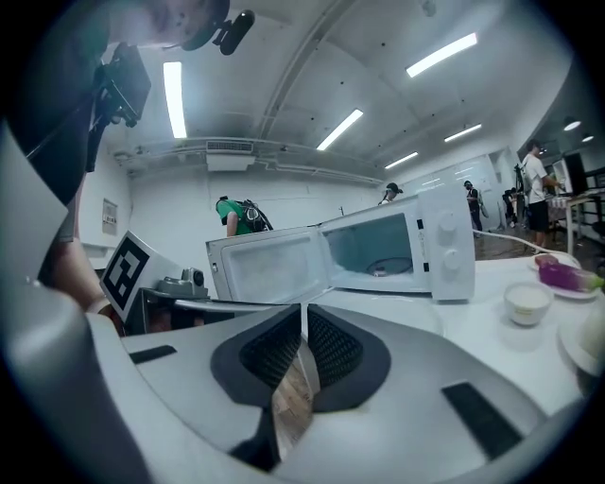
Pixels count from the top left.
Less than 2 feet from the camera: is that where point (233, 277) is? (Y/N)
Y
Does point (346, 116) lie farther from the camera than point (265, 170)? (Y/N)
N
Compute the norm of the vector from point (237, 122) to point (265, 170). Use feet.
4.6 feet
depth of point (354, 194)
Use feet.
15.9 feet
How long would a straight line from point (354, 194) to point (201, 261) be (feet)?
16.2 feet
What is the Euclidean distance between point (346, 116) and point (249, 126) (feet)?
6.5 feet
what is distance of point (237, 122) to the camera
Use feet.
7.4 feet
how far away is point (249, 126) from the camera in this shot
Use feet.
8.0 feet
